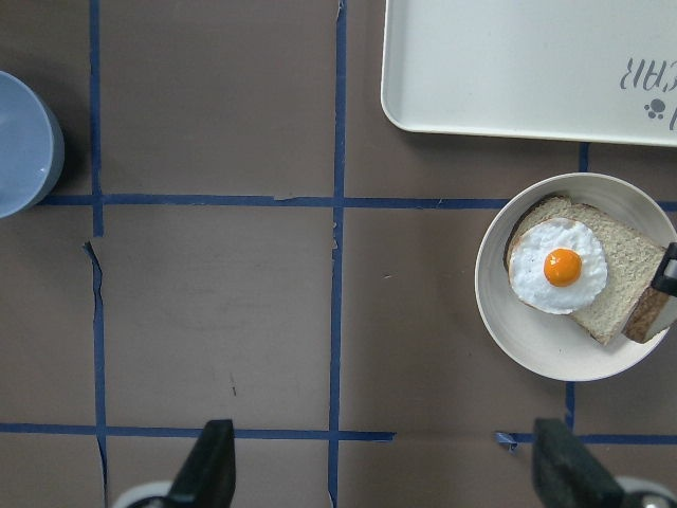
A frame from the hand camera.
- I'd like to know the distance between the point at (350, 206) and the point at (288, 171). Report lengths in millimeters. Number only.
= 71
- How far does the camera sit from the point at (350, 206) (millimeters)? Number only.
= 488
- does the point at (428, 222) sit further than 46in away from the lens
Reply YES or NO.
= NO
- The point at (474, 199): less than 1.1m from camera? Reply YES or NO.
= YES
